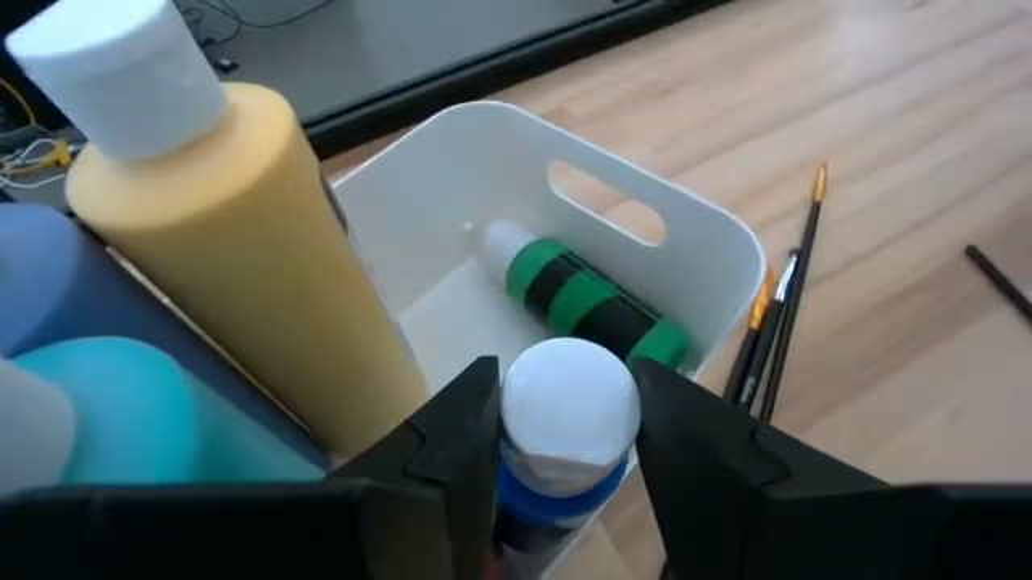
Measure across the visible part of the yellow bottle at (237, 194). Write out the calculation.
Real size ~ 4.6 cm
Edge pixels: (156, 283), (301, 127)
Size in pixels = sqrt((301 - 156)**2 + (283 - 127)**2) = 213 px
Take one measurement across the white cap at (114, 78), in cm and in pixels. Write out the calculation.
Real size ~ 2.6 cm
Edge pixels: (64, 112), (188, 29)
Size in pixels = sqrt((188 - 64)**2 + (112 - 29)**2) = 149 px
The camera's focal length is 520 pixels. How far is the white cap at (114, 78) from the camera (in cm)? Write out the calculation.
Depth = focal length * real size / size in pixels = 520 * 2.6 / 149 = 9.1 cm
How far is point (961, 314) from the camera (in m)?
0.23
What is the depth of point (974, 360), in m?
0.22
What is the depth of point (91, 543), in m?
0.04
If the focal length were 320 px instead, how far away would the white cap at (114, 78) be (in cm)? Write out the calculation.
Depth = focal length * real size / size in pixels = 320 * 2.6 / 149 = 5.6 cm
